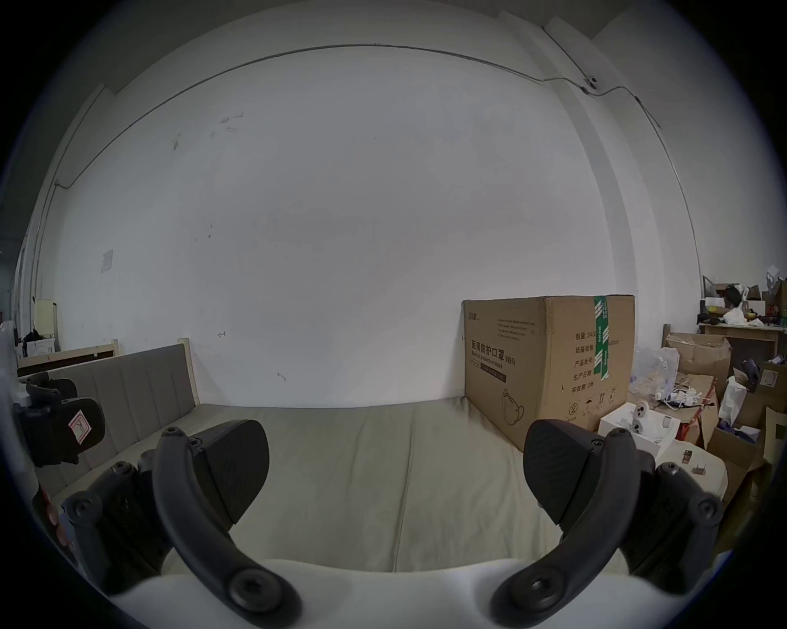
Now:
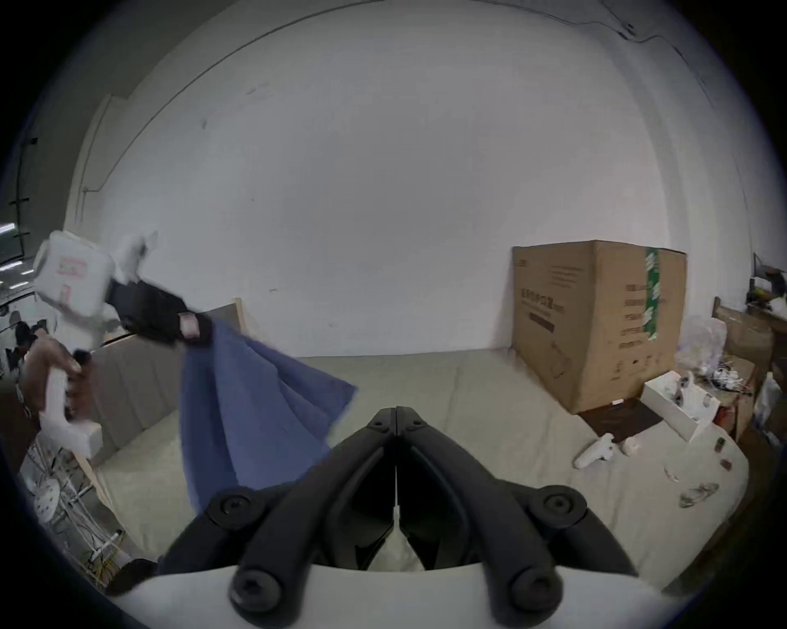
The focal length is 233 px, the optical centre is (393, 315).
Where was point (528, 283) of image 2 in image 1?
[478, 335]
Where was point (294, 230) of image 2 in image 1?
[248, 275]
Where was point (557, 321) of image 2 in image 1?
[509, 372]
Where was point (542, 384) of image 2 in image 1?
[498, 431]
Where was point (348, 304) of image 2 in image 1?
[298, 356]
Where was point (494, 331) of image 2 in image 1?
[445, 381]
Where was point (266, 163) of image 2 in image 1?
[227, 200]
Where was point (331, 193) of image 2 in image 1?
[288, 240]
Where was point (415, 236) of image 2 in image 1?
[368, 289]
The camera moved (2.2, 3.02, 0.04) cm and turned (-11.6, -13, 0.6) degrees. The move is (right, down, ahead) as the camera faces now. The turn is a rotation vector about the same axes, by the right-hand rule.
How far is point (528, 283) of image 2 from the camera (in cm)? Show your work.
Same point in image 1: (478, 335)
Lens distortion: too large to triangulate
Estimated depth ≈ 86.8 cm
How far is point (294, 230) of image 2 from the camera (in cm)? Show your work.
Same point in image 1: (248, 275)
Lens distortion: too large to triangulate
Estimated depth ≈ 109.8 cm
